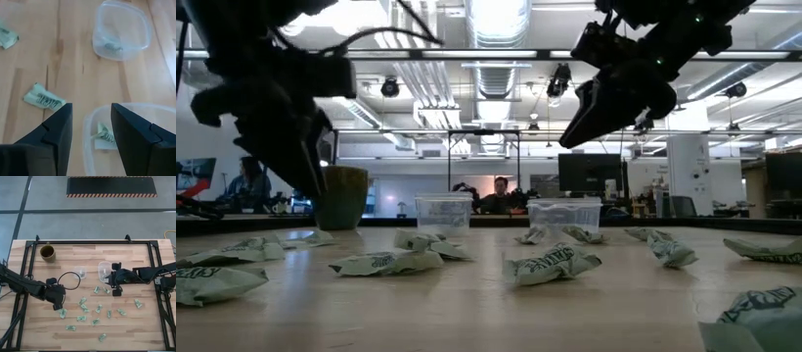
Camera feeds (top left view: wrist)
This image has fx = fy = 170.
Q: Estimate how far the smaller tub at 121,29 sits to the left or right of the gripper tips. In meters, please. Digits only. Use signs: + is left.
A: -0.070
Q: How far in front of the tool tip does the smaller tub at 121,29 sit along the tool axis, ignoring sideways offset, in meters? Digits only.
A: 0.244
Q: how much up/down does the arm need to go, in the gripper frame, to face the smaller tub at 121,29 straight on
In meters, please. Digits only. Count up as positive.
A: 0.042
